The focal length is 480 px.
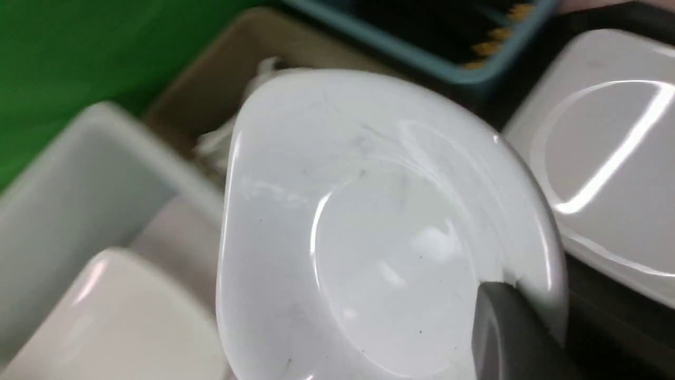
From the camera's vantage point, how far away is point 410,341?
0.168 m

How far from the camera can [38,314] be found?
1.912 ft

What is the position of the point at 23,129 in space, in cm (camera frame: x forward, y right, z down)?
(49.1, -32.5, -6.9)

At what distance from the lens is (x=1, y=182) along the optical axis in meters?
0.507

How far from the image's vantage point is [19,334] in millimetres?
579

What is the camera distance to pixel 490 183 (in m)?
0.117

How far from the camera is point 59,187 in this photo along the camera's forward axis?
51.7 cm

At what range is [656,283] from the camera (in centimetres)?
39.7

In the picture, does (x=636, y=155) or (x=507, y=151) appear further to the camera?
(x=636, y=155)

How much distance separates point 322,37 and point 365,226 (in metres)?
0.389

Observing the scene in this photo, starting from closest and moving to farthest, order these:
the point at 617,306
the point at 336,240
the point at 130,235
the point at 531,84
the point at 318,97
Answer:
the point at 318,97 → the point at 336,240 → the point at 617,306 → the point at 531,84 → the point at 130,235

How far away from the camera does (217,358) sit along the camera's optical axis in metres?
0.466

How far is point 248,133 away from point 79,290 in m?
0.480

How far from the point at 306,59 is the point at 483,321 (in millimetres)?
503

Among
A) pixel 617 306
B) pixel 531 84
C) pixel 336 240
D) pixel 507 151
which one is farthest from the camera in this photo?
pixel 531 84

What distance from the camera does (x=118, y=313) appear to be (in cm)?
53.8

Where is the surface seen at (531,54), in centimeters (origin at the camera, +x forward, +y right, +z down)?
(52.3, 21.0, -15.5)

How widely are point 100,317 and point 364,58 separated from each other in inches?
16.16

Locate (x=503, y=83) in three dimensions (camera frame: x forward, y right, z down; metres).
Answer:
(0.521, 0.179, -0.122)

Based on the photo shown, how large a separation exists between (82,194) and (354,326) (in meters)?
0.462

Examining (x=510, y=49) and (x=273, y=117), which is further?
(x=510, y=49)

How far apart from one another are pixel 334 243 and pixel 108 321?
45.4 cm
